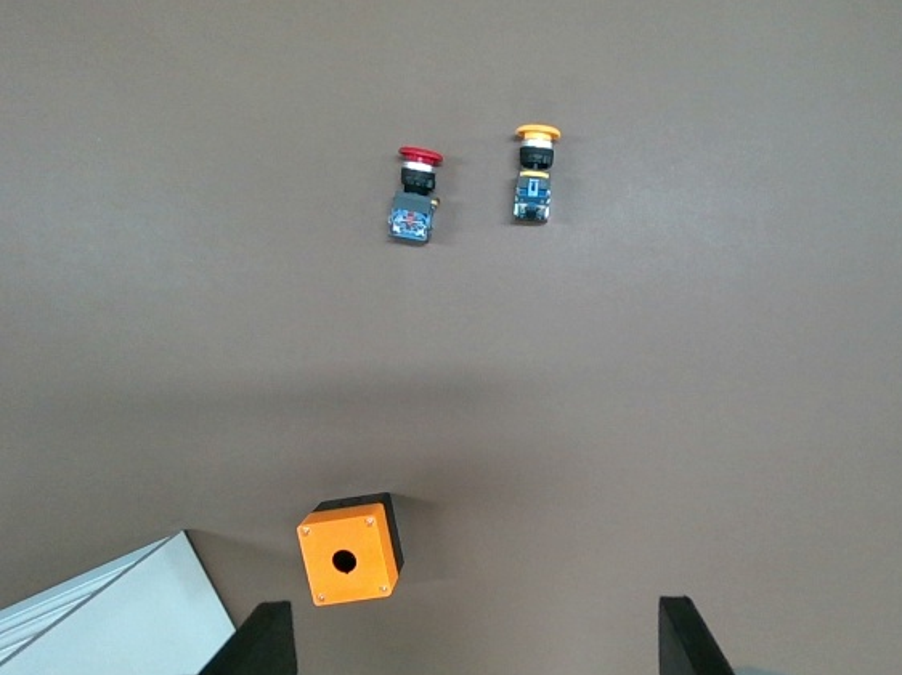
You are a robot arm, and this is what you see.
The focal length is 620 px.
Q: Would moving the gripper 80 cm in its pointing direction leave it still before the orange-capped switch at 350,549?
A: No
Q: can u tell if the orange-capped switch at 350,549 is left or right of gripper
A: That's left.
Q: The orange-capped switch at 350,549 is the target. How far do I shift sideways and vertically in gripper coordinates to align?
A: It's 13.3 cm left and 13.0 cm down.
